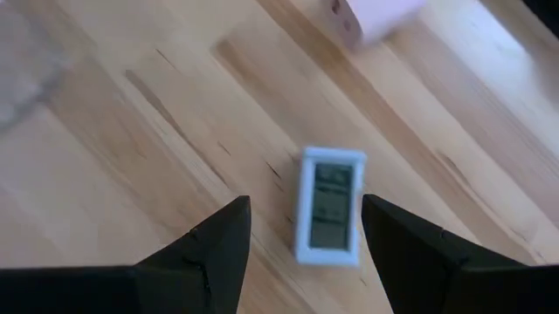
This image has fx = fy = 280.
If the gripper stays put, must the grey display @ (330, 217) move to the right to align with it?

no

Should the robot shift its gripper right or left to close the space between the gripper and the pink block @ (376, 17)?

right

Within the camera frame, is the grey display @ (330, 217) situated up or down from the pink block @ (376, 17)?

down

